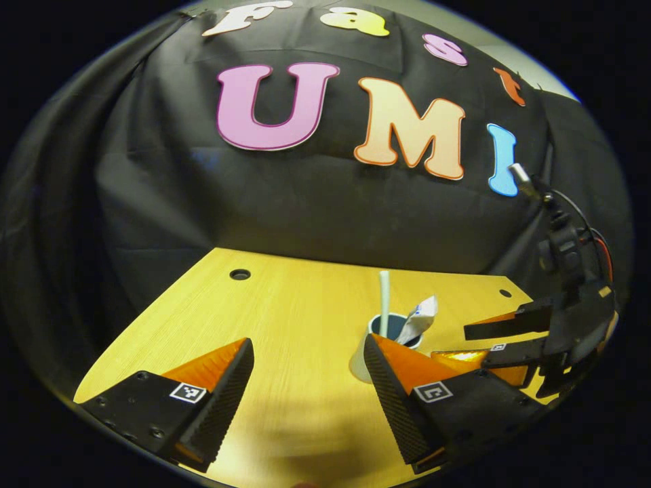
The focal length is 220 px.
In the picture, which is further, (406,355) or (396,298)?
(396,298)

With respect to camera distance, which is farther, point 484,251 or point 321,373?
point 484,251

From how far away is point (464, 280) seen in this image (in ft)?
2.164

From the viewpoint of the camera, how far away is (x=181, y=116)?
39.3cm

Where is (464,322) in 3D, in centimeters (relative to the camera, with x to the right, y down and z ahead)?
(35.4, 21.8, 43.1)

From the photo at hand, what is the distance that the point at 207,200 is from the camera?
0.533 metres

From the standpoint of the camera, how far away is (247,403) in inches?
7.84

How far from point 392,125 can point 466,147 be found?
0.856 ft

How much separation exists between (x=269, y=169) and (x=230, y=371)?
1.725 feet

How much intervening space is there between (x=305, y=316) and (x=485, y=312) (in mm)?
512

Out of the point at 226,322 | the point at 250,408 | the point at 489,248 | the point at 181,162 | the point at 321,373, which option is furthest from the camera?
the point at 489,248

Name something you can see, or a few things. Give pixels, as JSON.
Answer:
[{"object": "cup", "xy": [360, 362]}]

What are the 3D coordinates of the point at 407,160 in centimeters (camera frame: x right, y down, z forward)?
(22.7, -25.8, 52.3)

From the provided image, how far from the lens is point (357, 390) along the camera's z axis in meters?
0.250

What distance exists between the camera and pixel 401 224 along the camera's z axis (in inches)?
24.12

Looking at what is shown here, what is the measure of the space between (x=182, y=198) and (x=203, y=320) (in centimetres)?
39.8

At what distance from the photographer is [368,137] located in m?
0.489

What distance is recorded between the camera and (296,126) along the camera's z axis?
46.1cm
